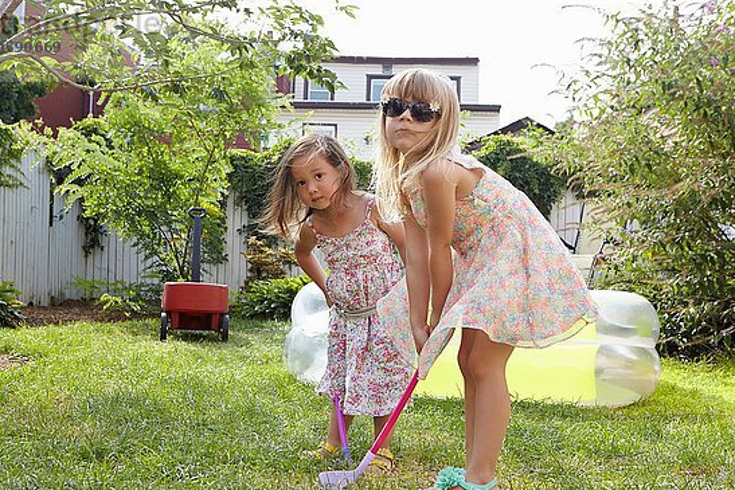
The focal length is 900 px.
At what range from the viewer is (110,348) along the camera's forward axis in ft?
19.0

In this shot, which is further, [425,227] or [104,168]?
[104,168]

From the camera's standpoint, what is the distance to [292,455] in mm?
2860

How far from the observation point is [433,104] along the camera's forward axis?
2568 mm

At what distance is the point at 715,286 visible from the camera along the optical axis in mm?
5960

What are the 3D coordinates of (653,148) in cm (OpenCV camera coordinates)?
(185, -62, 581)

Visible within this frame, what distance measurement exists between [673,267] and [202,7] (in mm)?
3684

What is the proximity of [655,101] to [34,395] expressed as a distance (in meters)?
4.00

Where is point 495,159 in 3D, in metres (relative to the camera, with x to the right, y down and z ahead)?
(1.48, -1.00, 10.44)

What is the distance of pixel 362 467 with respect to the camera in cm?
265

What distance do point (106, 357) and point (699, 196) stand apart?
12.3 feet

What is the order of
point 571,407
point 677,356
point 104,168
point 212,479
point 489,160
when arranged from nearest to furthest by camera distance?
point 212,479
point 571,407
point 677,356
point 104,168
point 489,160

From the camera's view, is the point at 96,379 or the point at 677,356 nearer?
the point at 96,379

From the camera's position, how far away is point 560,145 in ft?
22.5

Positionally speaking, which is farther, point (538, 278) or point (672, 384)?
point (672, 384)

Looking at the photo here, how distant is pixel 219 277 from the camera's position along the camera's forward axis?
35.5 ft

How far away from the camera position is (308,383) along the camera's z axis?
4.57m

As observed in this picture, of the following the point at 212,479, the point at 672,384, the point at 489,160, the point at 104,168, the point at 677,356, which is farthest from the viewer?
the point at 489,160

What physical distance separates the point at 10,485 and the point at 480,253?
139cm

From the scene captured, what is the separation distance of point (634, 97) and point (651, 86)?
39cm

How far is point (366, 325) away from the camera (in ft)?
10.3

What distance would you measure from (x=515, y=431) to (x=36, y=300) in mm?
7065

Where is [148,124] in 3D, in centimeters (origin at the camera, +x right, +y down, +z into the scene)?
(-207, -114, 852)
